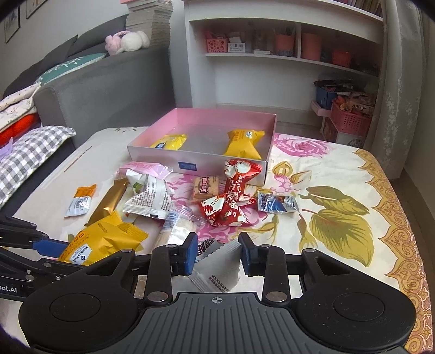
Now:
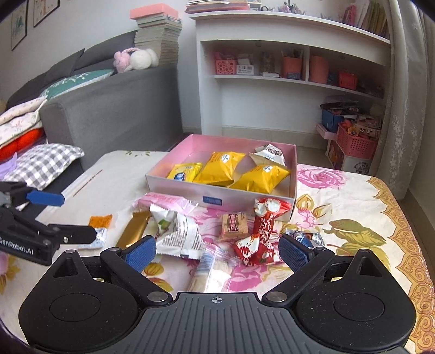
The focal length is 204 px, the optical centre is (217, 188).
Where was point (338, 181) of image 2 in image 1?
[321, 151]
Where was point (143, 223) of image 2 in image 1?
[121, 188]
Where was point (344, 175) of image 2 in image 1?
[328, 146]
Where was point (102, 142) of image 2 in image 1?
[94, 121]
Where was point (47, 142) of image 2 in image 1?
[42, 126]
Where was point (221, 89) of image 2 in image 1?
[213, 68]
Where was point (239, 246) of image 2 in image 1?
[203, 205]
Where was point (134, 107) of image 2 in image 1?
[125, 88]
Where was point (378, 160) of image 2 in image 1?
[372, 137]
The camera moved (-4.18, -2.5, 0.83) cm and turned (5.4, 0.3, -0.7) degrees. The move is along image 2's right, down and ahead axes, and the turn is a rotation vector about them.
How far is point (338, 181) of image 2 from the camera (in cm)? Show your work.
Same point in image 1: (321, 151)
Lens distortion: too large to triangulate
Estimated depth ≈ 38.4 cm
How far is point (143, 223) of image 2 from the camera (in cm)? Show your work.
Same point in image 1: (121, 188)
Lens distortion: too large to triangulate
Estimated depth ≈ 27.7 cm
